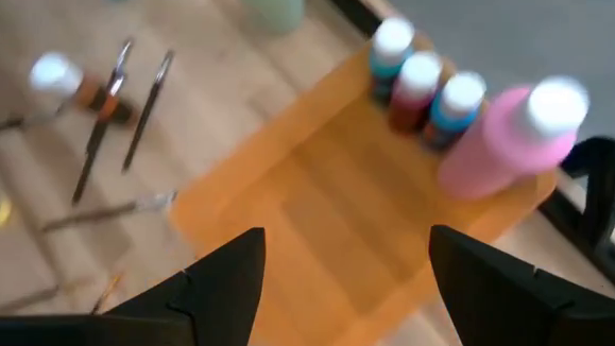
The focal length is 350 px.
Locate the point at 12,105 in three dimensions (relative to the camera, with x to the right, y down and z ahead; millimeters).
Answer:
(-337, -77, 408)

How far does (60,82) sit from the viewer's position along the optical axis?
29.5 cm

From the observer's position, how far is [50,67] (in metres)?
0.291

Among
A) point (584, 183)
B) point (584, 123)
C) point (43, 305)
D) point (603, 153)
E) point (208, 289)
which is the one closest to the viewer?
point (208, 289)

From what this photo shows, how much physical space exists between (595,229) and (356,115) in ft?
0.745

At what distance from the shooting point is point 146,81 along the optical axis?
0.392 m

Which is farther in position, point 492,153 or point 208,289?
point 492,153

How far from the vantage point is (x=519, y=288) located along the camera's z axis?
0.065m

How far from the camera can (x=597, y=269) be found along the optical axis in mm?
286

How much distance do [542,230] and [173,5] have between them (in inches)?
17.93

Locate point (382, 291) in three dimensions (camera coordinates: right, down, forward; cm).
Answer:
(6.8, 10.7, 30.8)

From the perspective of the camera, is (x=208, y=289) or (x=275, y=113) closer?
(x=208, y=289)

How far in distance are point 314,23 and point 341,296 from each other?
0.284 metres

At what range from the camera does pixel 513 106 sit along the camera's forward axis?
18.1cm

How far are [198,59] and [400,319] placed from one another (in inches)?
13.33

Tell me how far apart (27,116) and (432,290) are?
47.0cm

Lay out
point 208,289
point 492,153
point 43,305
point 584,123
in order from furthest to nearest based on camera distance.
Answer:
point 584,123, point 43,305, point 492,153, point 208,289

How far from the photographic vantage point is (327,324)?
308 mm

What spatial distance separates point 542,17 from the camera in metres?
1.146

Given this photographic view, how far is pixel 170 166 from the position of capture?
1.197 feet

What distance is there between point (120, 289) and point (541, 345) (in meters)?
0.371

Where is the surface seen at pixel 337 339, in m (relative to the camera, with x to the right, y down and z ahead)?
(0.027, 0.149, 0.305)
